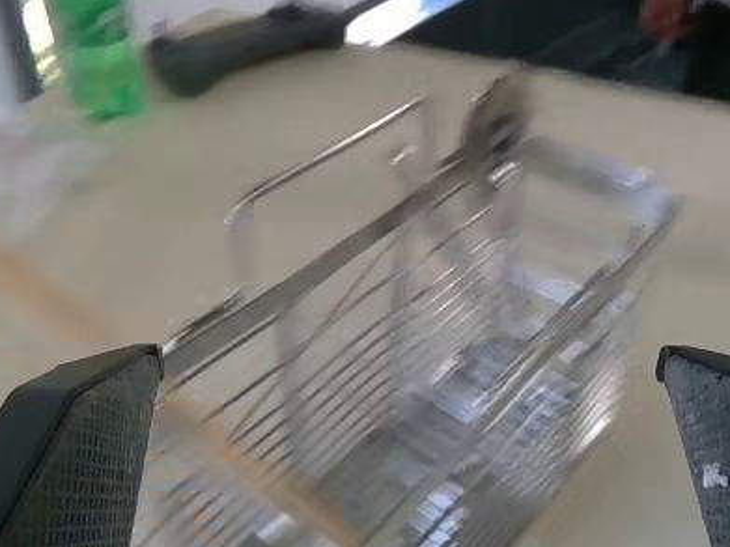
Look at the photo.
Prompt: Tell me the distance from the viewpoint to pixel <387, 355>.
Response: 0.332 meters

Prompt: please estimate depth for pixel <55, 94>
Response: 0.684 meters

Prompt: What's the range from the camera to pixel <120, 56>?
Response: 0.625 meters

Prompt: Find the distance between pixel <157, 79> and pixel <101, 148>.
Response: 0.135 meters

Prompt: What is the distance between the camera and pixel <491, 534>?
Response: 0.298 meters

